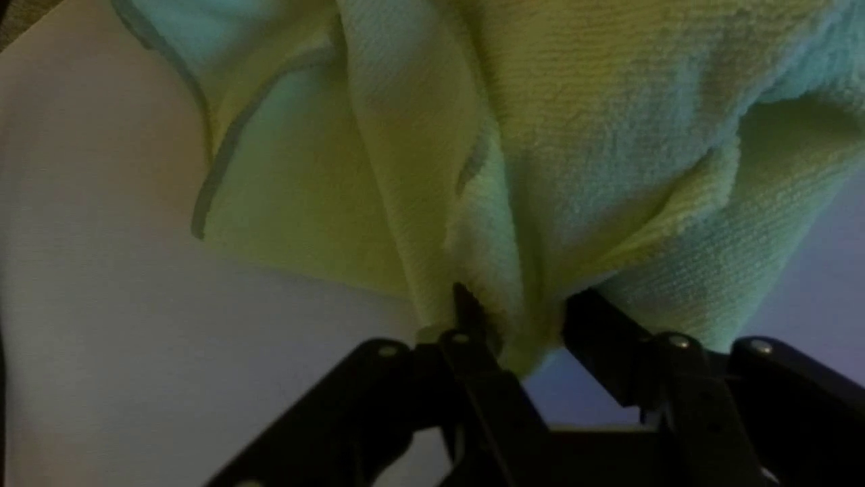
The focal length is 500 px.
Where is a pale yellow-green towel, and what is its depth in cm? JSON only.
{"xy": [628, 155], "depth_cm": 12.8}
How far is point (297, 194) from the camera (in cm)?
19.9
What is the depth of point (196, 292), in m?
0.224
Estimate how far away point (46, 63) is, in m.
0.238
